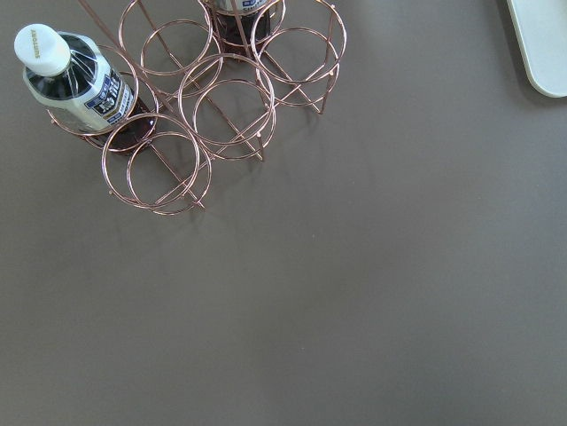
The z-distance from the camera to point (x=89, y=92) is 31 centimetres.
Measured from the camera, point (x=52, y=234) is 48 centimetres away.
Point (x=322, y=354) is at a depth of 46 centimetres.
